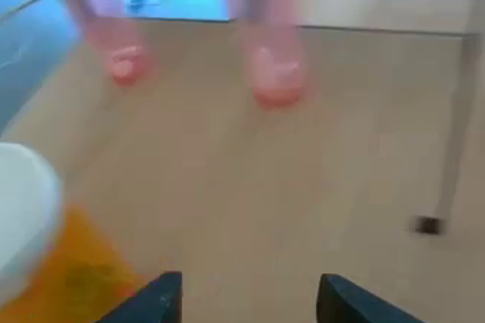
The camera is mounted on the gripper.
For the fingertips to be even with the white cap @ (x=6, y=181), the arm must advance 2 cm.
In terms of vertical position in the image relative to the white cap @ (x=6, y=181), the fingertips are further down.
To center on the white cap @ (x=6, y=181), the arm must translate left.
